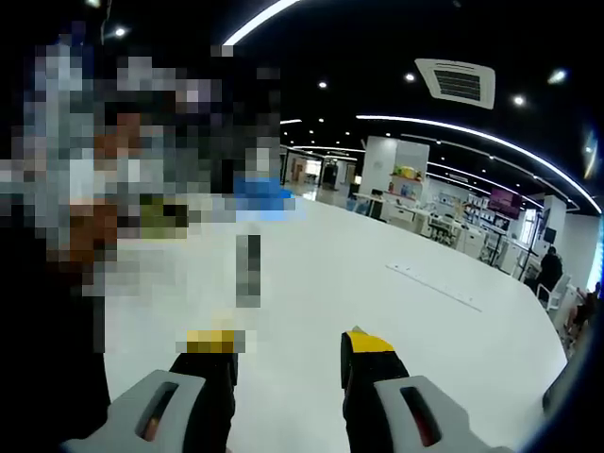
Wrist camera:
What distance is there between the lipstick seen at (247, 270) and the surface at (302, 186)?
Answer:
~4.92 m.
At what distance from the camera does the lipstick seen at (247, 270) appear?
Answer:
~0.37 m.
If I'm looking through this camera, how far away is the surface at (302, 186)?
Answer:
~5.08 m.
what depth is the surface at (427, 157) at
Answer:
~3.14 m.
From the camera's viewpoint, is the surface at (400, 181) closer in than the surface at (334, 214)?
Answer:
No.
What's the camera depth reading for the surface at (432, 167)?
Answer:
~4.90 m.
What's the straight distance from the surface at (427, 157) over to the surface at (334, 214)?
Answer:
~3.56 m.
